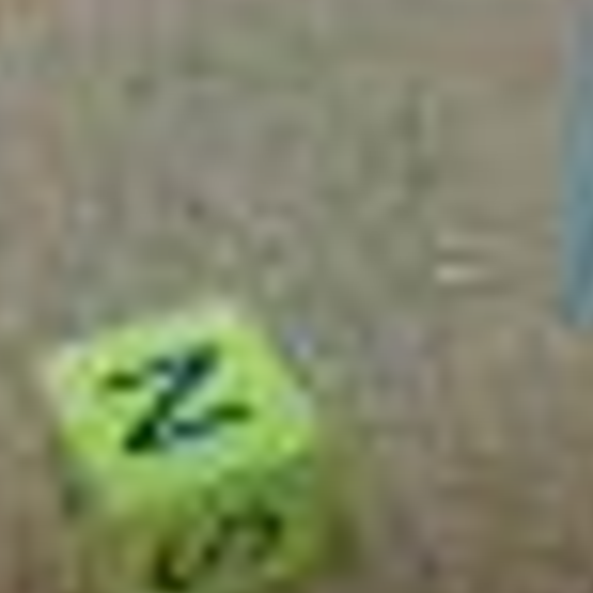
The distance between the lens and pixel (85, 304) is 313 mm.
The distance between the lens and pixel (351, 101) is 358 mm.
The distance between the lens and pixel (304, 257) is 325 mm.
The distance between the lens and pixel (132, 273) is 320 mm.
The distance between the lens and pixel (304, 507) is 257 mm.
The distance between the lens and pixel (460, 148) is 349 mm.
